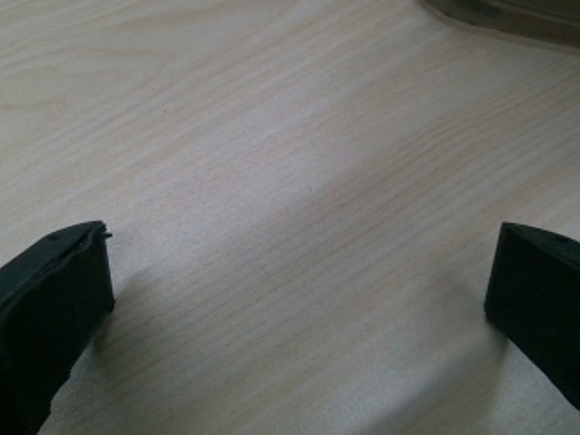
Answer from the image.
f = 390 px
Prompt: Let me know the depth of pixel (312, 113).
Response: 127 millimeters

Prompt: Estimate the extra distance from the camera to pixel (225, 144) compared with pixel (428, 390).
Response: 26 millimeters

Prompt: What's the distance from my viewpoint to pixel (410, 330)?
Response: 100 millimeters

